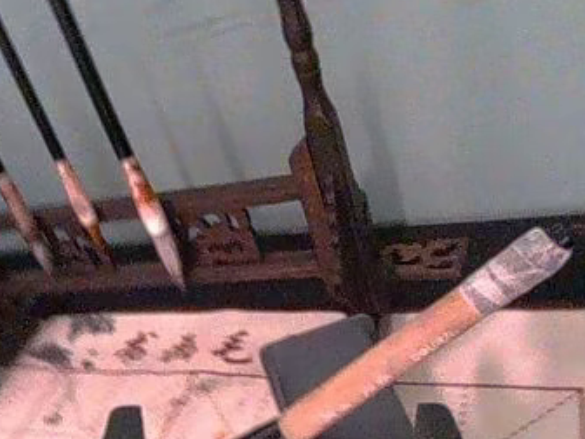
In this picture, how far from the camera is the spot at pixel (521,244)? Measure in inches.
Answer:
About 8.6 inches
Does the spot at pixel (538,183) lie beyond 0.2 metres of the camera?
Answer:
Yep
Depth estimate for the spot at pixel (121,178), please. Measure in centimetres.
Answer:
About 53.1 centimetres
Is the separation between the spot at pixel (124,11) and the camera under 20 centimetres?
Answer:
Nope
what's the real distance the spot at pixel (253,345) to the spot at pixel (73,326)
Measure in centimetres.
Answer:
About 15.1 centimetres
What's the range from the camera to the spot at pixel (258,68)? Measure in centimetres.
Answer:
About 44.2 centimetres
